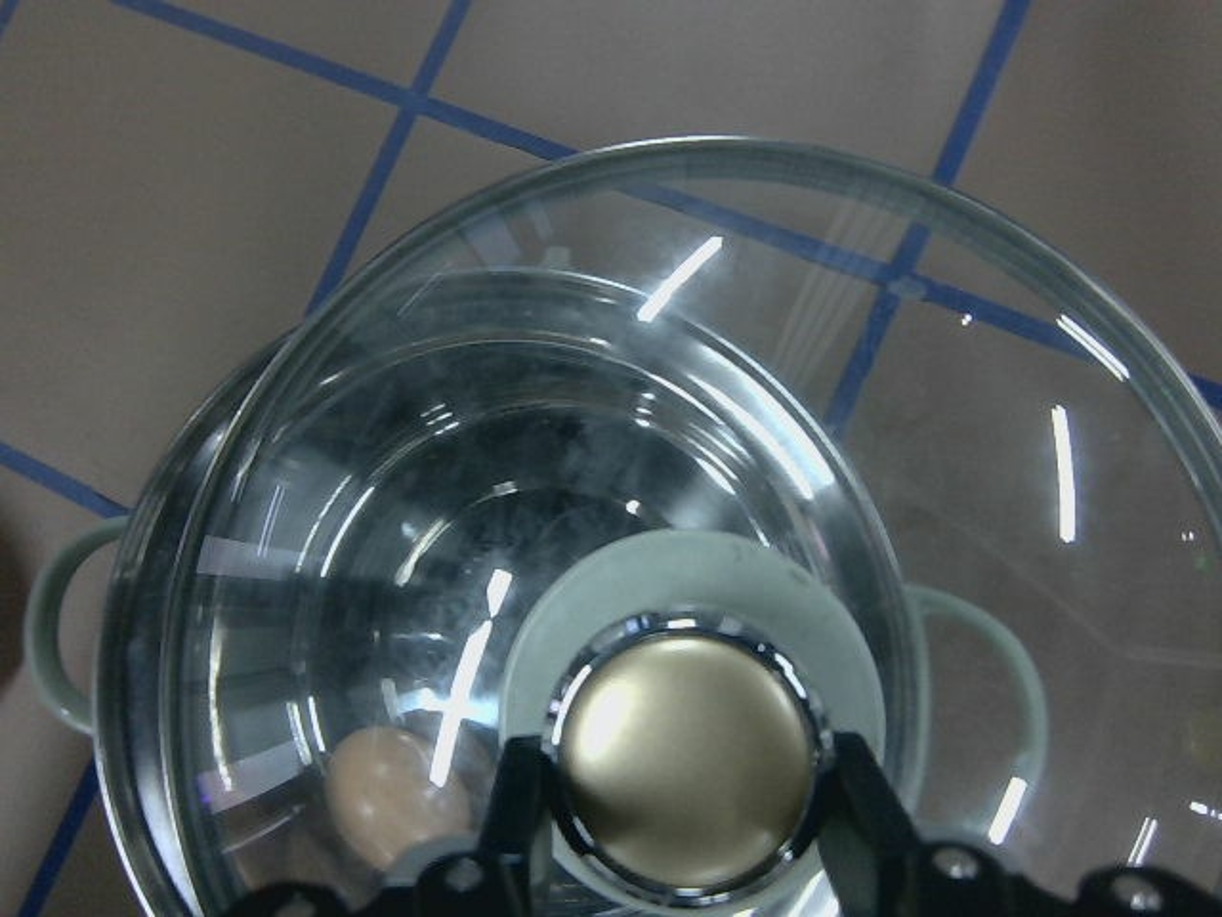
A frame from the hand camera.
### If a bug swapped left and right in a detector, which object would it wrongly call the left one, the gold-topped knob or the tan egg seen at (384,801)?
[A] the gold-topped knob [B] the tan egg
A

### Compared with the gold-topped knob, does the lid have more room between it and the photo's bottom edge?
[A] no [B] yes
B

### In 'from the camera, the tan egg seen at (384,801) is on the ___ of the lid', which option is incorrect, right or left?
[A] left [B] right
B

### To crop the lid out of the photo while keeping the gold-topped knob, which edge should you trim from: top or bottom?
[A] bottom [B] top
B

